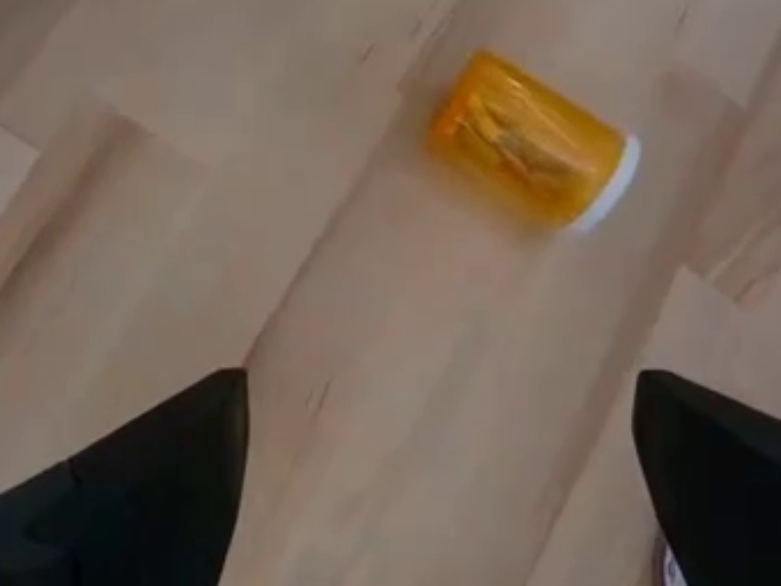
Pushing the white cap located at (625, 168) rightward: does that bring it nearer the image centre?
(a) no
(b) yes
(a)
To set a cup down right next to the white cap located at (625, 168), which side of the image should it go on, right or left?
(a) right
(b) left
(a)
